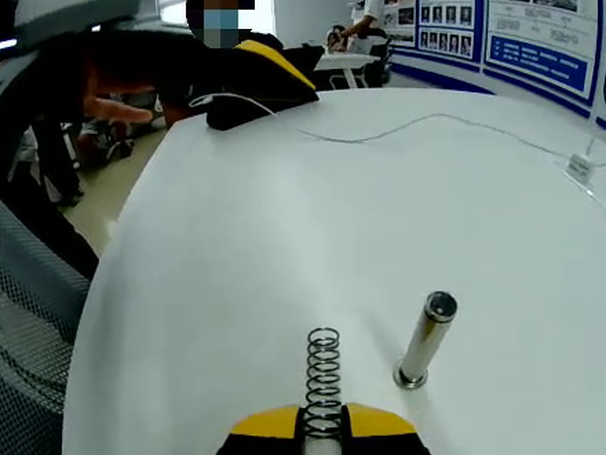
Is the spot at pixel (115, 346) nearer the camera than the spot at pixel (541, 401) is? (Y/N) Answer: N
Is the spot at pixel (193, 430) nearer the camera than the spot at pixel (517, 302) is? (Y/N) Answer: Y
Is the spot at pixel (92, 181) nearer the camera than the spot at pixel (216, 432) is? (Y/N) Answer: N
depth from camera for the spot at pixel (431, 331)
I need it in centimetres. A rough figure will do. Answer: The camera is 9 cm from the spot at pixel (431, 331).
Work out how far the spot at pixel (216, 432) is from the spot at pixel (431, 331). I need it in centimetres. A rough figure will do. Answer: Approximately 11 cm.
